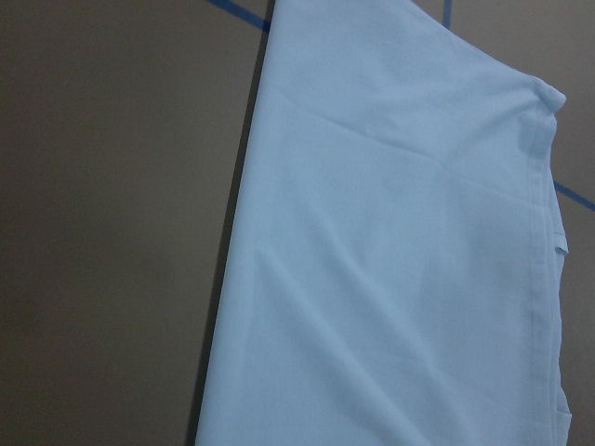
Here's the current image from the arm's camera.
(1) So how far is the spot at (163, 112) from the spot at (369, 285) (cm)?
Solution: 18.8
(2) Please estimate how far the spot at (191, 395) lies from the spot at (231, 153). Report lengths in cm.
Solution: 15.2
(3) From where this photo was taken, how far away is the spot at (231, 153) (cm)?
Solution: 28.8
